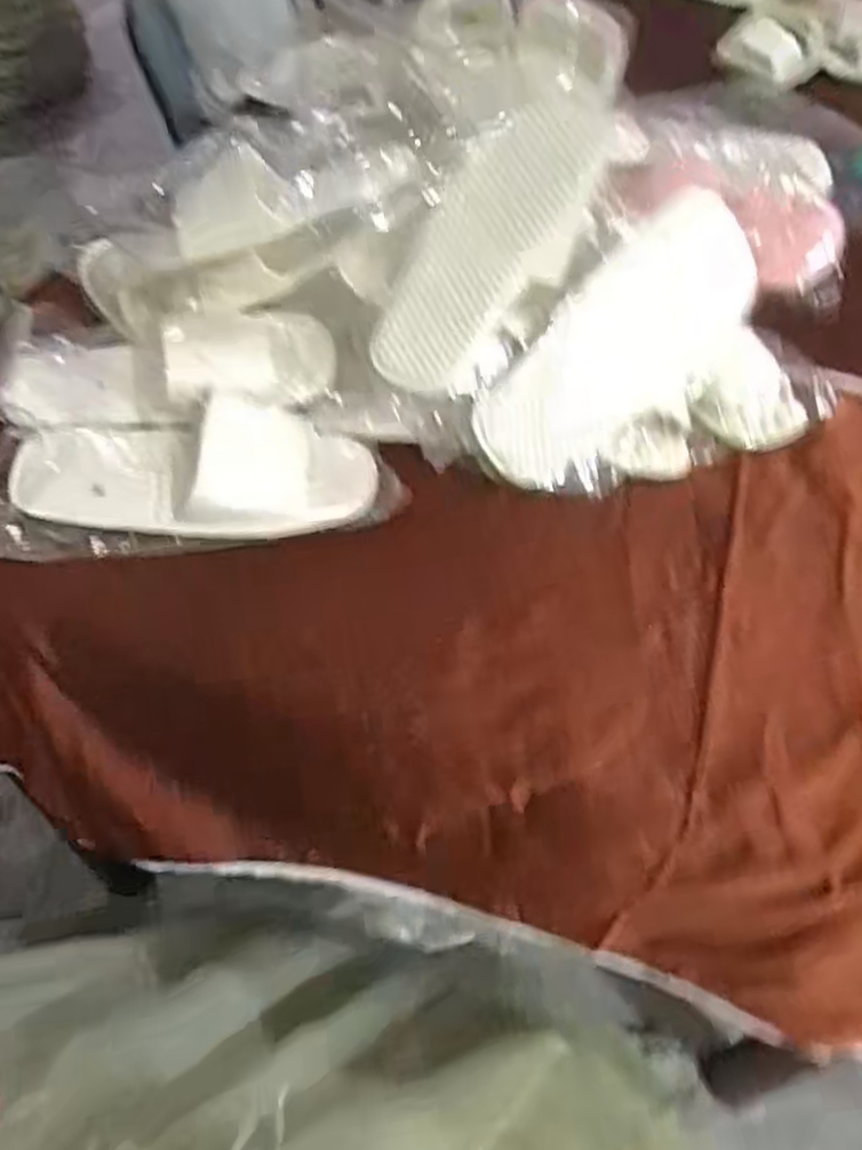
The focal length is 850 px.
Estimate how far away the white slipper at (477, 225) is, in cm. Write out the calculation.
Opposite edges: (570, 94), (418, 395)
Physical span across the view ≈ 26.4 cm
Span in pixels = √((570 − 418)² + (395 − 94)²) = 337 px
Distance = focal length × physical span / span in pixels = 850 × 26.4 / 337 = 66.6 cm
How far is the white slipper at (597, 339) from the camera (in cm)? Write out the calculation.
Opposite edges: (742, 230), (500, 477)
Physical span across the view ≈ 27.6 cm
Span in pixels = √((742 − 500)² + (477 − 230)²) = 346 px
Distance = focal length × physical span / span in pixels = 850 × 27.6 / 346 = 67.8 cm
